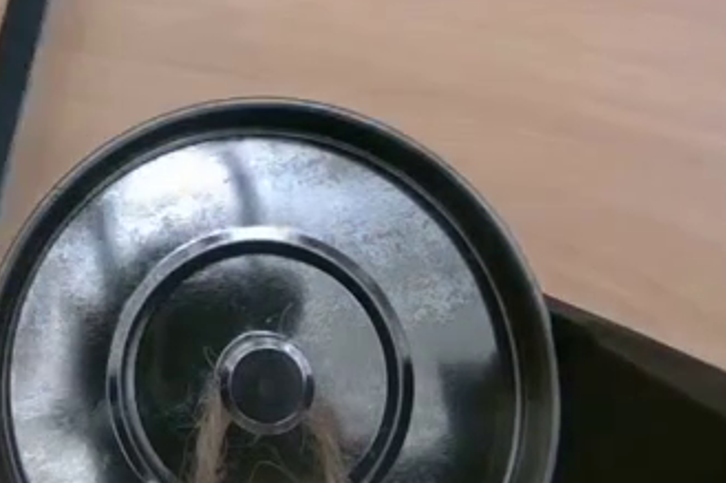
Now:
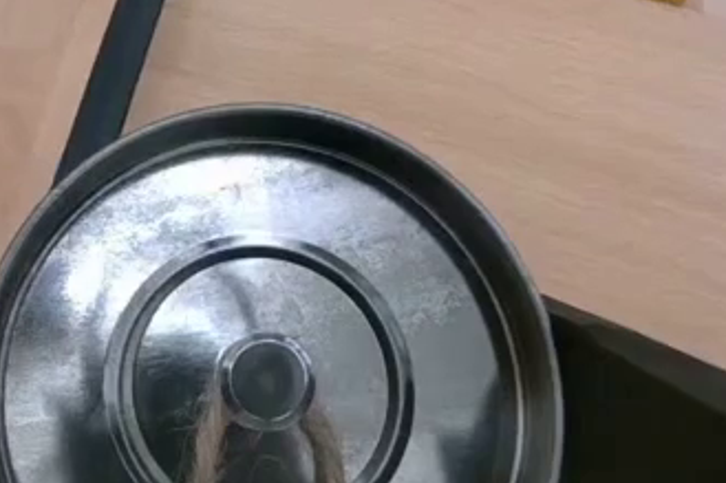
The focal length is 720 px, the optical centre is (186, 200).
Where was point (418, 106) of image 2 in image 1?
[304, 60]
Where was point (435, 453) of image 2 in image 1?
moved
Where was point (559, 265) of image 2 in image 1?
hidden
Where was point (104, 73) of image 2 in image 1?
[3, 52]
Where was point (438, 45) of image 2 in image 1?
[320, 2]
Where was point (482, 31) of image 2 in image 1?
out of view
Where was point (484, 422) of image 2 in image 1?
moved
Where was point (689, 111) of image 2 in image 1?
[550, 45]
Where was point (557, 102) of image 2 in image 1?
[431, 46]
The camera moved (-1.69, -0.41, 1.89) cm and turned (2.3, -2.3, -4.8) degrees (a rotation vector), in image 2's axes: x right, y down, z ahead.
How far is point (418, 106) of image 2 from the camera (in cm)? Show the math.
Same point in image 1: (304, 60)
Lens distortion: small
Corrected for the turn = (304, 60) rotated by (-2.3, 2.3, 4.8) degrees = (343, 100)
Disparity in x = 343 - 418 = -75 px
Pixels from centre = 343 - 186 = 157 px
Depth = (focal length * move right - pixels from centre * move ahead) / disparity = (720 * (-1.69) - 157 * 1.89) / (-75) = (-1216.8 - 296.73) / (-75) = -1513.53 / (-75) = 20.2 cm
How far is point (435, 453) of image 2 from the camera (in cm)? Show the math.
Same point in image 1: it moved, so can't triangulate
Depth by eye ~ 8.9 cm
